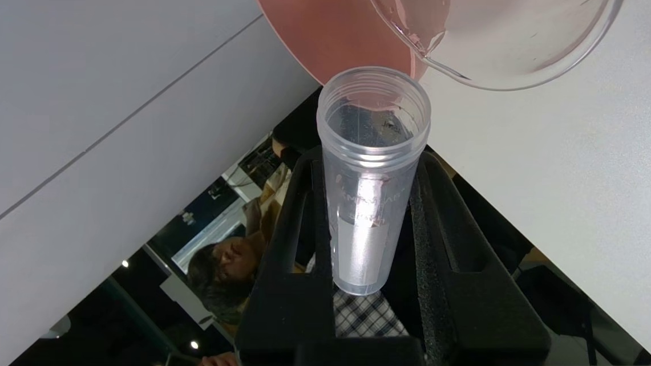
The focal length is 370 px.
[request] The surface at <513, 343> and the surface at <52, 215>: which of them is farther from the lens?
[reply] surface at <52, 215>
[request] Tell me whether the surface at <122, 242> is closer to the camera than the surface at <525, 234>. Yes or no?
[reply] No.
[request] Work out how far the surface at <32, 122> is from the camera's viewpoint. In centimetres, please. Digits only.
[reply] 30.3
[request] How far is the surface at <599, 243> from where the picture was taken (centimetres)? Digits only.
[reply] 30.6
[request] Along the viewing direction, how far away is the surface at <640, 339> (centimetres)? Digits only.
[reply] 36.7
